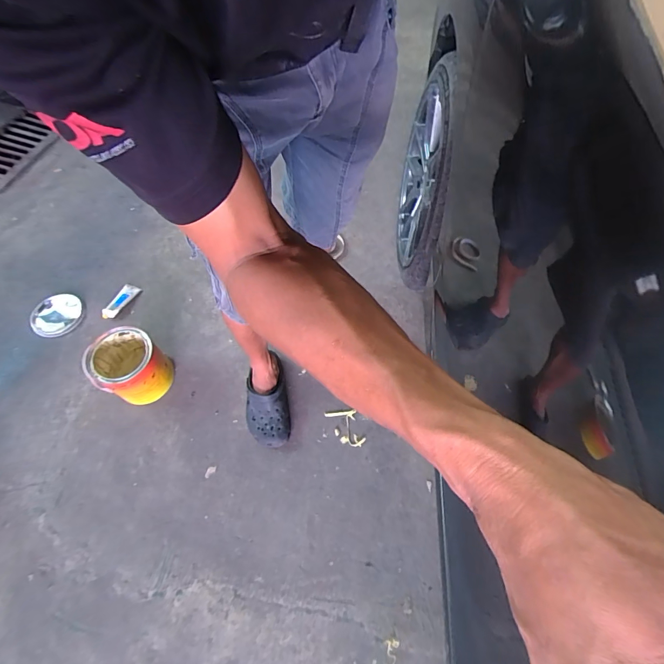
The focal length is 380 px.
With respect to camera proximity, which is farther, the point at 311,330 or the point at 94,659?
the point at 94,659

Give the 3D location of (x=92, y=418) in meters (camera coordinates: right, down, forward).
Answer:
(-0.663, 0.238, 1.040)

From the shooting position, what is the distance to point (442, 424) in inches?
7.45

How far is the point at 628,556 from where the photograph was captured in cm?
13.5

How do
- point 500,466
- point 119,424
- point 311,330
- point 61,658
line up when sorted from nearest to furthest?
point 500,466 → point 311,330 → point 61,658 → point 119,424

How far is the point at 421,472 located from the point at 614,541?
0.880 m

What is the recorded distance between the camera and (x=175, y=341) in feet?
3.756

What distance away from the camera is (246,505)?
3.007 ft

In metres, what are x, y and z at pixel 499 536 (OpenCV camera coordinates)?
(0.075, 0.093, 0.170)

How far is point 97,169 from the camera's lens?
168.8cm

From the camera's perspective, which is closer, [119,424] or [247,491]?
[247,491]

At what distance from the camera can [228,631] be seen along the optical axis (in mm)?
806

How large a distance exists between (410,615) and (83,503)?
0.808m

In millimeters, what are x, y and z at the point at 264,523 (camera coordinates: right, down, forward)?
(-163, 459, 904)

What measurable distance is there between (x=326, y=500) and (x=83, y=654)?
0.584 metres

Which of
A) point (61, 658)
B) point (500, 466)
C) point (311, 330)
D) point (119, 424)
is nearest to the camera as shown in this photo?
point (500, 466)

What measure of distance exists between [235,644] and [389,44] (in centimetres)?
114.6

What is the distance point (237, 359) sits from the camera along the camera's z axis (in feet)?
3.656

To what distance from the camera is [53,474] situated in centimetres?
96.8

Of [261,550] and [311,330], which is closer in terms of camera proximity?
[311,330]

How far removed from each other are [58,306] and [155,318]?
0.379m

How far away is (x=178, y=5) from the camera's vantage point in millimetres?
187

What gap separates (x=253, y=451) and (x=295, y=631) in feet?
1.291
